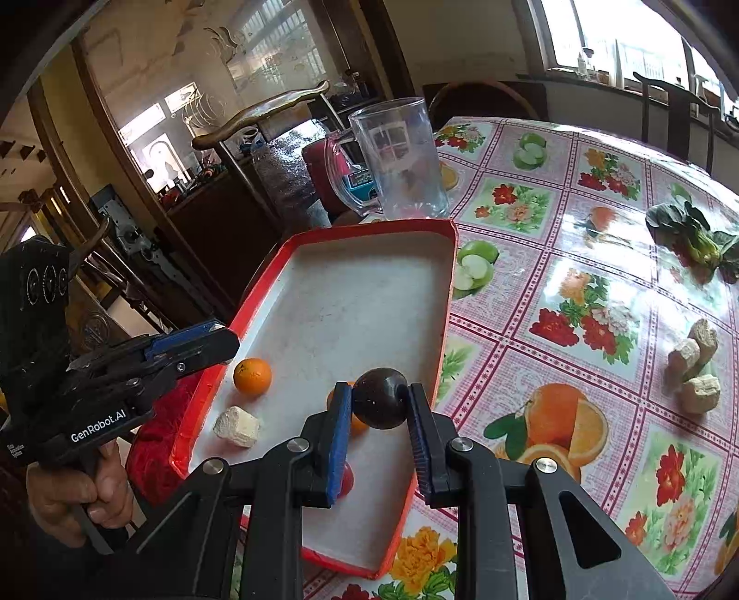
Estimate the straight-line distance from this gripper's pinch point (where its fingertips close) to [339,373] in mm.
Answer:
99

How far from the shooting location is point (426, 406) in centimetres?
9.7

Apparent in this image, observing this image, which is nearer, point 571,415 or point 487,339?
point 571,415

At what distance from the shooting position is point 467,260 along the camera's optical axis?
0.265 metres

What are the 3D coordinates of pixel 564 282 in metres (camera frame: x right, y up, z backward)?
(0.167, 0.032, -0.212)

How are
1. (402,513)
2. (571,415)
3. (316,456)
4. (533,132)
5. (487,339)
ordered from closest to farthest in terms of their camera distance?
(316,456), (402,513), (571,415), (487,339), (533,132)

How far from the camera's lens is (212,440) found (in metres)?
0.211

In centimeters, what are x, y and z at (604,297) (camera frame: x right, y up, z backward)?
(19.7, 1.8, -18.7)

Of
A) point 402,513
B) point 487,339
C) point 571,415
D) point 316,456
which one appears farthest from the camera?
point 487,339

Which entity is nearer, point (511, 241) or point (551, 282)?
point (551, 282)

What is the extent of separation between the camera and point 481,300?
229mm

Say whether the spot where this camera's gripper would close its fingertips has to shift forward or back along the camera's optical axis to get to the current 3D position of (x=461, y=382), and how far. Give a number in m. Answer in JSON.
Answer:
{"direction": "forward", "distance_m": 0.060}

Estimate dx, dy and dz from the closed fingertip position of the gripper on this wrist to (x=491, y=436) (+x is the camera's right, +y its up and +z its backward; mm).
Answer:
(71, -39, -30)

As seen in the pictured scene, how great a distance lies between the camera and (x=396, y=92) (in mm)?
1314

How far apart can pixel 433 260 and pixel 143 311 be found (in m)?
2.048

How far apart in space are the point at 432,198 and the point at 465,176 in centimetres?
10.8

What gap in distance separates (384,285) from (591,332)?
190 mm

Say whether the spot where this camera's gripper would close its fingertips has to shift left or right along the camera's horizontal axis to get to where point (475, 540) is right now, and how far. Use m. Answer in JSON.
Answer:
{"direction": "right", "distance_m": 0.019}

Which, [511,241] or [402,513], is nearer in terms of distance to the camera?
[402,513]

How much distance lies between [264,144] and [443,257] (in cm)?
62.9

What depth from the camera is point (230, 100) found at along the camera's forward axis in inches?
85.04

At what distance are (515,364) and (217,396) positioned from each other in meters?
0.260

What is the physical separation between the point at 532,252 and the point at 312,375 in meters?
0.236

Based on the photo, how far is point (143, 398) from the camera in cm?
8.9

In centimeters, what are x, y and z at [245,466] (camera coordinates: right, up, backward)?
(-3.8, -4.3, -6.8)

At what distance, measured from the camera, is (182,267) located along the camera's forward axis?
0.979 metres

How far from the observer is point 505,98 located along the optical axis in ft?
3.541
